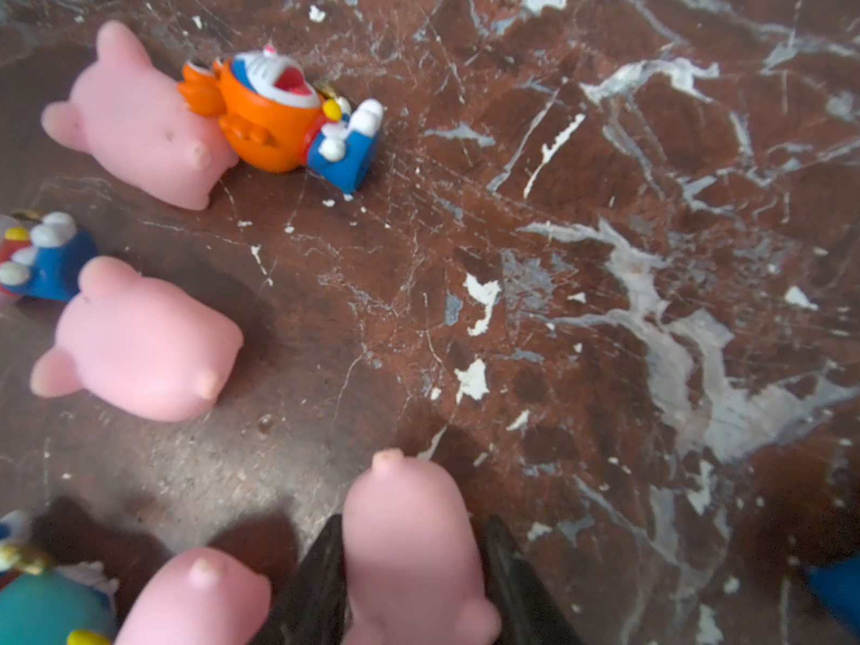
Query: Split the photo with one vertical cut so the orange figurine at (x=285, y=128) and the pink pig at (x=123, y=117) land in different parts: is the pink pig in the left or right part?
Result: left
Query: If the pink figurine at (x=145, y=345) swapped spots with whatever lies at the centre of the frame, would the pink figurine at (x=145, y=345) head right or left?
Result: right
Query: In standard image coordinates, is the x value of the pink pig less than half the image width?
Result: yes
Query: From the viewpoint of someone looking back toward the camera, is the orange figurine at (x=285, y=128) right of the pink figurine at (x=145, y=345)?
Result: no
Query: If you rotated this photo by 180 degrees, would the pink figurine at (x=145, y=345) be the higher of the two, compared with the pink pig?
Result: yes
